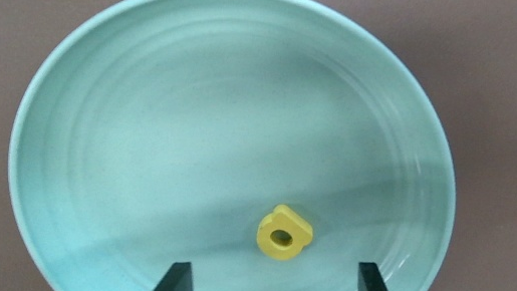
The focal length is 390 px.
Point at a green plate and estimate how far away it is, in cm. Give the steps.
Position in the image: (125, 137)
Opposite edges: (9, 175), (454, 175)
Size in pixels = 454 - 9 = 445 px
Real size ≈ 19.2 cm
Depth = focal length * real size / size in pixels = 390 * 19.2 / 445 = 16.8 cm
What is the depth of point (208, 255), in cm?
20.7
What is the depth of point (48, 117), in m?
0.17
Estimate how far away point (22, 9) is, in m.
0.17
